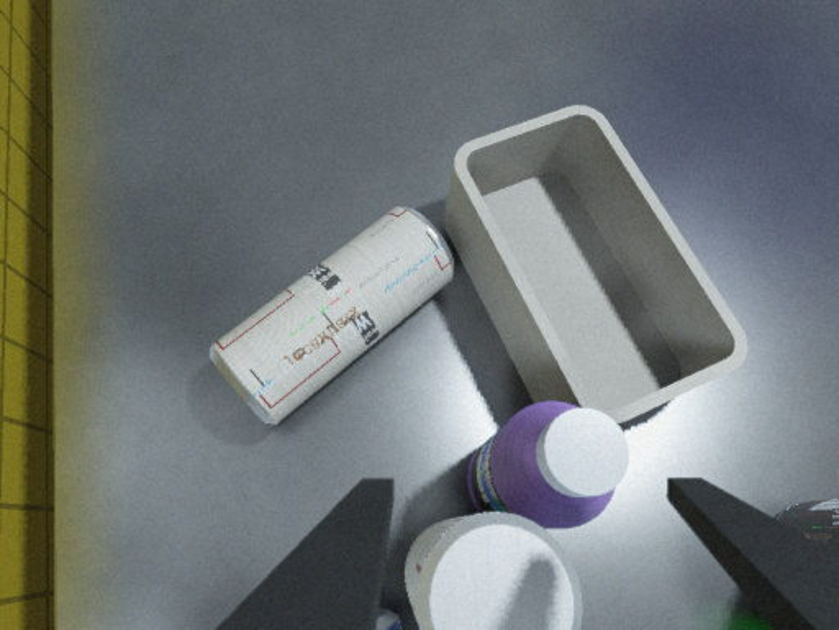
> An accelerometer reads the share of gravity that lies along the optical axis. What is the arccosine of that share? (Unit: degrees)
20 degrees
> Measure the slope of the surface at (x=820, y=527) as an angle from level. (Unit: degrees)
90 degrees
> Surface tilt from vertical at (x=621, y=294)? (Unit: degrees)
90 degrees
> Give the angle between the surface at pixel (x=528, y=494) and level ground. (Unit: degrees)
64 degrees
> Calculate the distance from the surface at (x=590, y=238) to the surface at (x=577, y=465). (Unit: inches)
8in
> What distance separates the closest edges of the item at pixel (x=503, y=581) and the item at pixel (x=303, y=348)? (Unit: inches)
4in
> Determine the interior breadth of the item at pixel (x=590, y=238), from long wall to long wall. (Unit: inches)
3in
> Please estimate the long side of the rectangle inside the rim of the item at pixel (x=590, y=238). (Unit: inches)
6in
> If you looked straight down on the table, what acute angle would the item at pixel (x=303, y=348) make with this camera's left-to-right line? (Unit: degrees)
42 degrees
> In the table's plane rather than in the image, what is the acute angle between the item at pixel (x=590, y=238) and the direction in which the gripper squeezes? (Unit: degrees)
66 degrees
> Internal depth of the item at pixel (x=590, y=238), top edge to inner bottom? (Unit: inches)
2in
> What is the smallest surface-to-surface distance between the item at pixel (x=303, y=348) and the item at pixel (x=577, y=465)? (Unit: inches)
3in
